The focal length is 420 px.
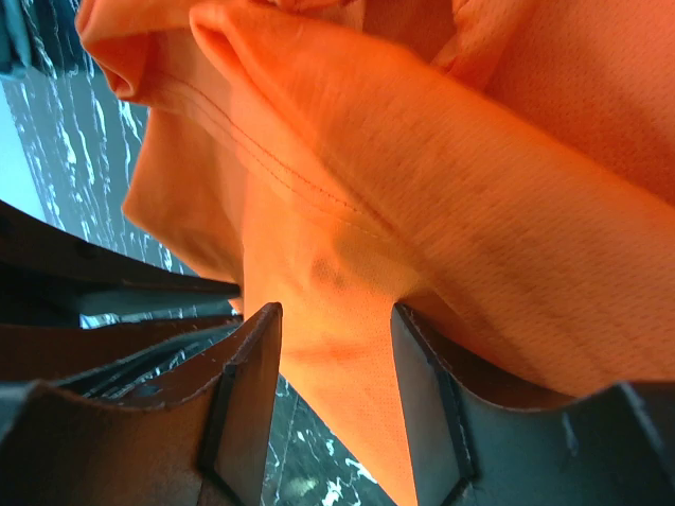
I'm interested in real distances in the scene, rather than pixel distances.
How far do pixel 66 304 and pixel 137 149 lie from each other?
147mm

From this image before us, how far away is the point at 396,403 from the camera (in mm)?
151

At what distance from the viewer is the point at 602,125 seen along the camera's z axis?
0.09 m

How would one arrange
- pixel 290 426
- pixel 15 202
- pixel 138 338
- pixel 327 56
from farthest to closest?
pixel 15 202 > pixel 290 426 > pixel 138 338 > pixel 327 56

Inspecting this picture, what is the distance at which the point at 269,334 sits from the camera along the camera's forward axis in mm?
123

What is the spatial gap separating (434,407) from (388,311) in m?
0.05

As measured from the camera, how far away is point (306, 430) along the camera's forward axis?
246 millimetres

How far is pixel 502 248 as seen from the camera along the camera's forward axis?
0.09 m

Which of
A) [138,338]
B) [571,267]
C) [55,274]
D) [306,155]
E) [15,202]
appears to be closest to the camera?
[571,267]

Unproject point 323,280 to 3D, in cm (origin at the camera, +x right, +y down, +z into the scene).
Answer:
(-0.5, 1.0, 15.4)

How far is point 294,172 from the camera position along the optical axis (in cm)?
13.8

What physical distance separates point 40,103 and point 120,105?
0.23 meters

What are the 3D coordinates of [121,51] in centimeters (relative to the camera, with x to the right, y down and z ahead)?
(-8.3, -7.8, 16.0)

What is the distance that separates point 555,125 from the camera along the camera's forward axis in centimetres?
9.2

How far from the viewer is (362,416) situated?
16.7cm

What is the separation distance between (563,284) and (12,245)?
161 mm

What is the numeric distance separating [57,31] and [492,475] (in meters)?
0.41

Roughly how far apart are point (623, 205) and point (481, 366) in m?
0.04

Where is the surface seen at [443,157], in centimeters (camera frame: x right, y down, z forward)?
(2.4, -2.1, 9.2)

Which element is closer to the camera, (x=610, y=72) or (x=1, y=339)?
(x=610, y=72)

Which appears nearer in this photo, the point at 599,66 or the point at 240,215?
the point at 599,66

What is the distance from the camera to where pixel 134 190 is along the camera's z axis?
22.1 centimetres

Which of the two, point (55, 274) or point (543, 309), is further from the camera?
point (55, 274)
